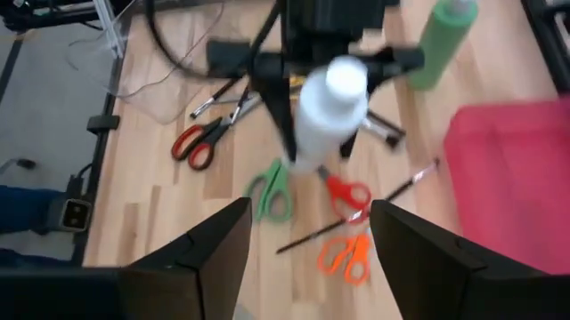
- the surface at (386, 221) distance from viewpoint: 3.5 in
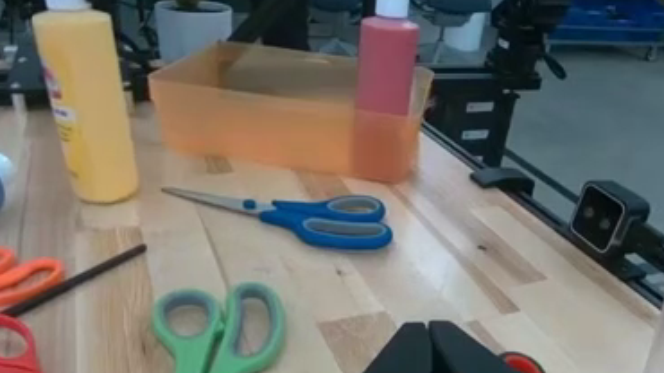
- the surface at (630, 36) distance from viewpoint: 181.4 in
